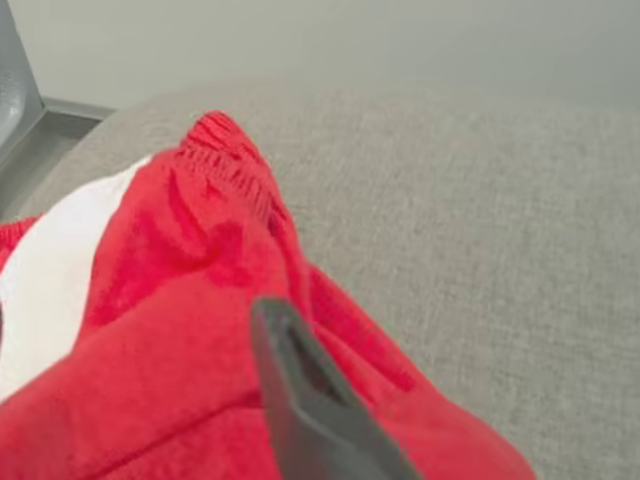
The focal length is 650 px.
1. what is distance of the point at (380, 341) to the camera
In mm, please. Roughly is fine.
approximately 192 mm
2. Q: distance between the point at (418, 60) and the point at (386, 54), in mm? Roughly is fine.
approximately 27 mm
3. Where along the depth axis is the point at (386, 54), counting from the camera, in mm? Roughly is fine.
approximately 602 mm
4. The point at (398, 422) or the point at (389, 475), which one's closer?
the point at (389, 475)
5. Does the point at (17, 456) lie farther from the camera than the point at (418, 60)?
nope
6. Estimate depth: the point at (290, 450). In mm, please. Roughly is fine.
approximately 84 mm
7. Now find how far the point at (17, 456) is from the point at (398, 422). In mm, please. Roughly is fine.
approximately 83 mm
